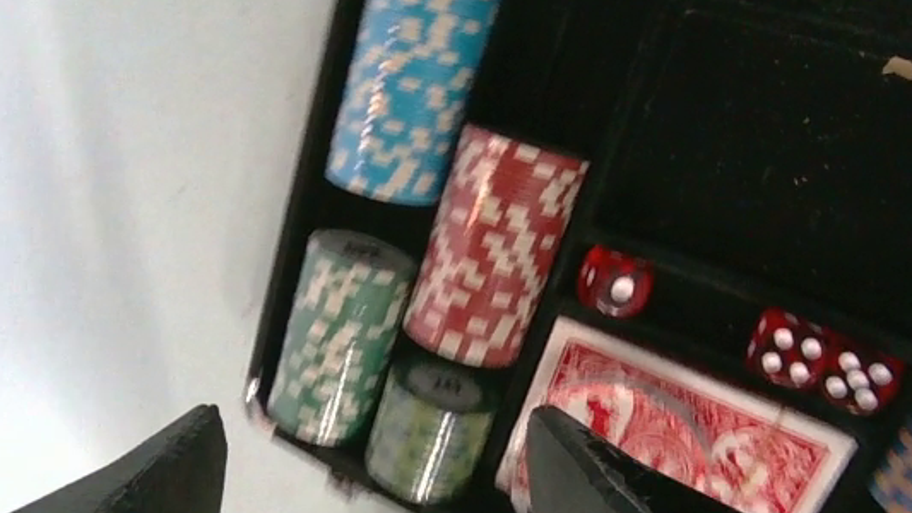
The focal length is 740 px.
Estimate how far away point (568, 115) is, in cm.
23.6
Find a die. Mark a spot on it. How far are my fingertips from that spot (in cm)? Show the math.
Where the fingertips would meet: pixel (371, 423), depth: about 14.9 cm
Die: pixel (613, 286), depth: about 22.5 cm
Ahead = object depth - fingertip depth = 22.5 - 14.9 = 7.6 cm
Right of the fingertips: about 7.3 cm
Down from the fingertips: about -3.3 cm
Distance = sqrt(ahead^2 + right^2 + down^2) = sqrt(7.6^2 + 7.3^2 + (-3.3)^2) = 11.0 cm
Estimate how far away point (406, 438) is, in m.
0.248
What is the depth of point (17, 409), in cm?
41.9
